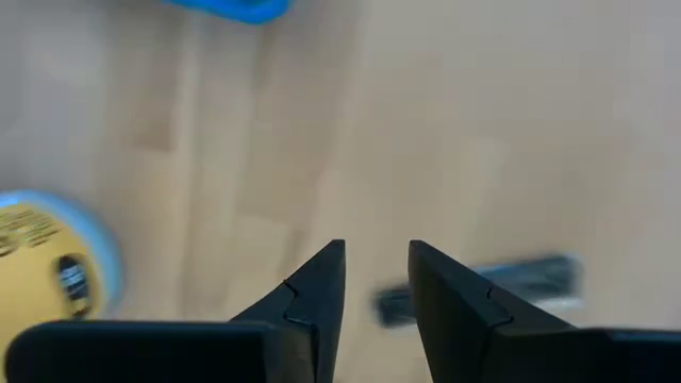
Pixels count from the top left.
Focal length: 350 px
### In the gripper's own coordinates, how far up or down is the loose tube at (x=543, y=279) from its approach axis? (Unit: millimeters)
65 down

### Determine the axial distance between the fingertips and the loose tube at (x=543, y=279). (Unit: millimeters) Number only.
83

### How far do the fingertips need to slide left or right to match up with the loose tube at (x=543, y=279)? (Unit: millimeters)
112 to the right

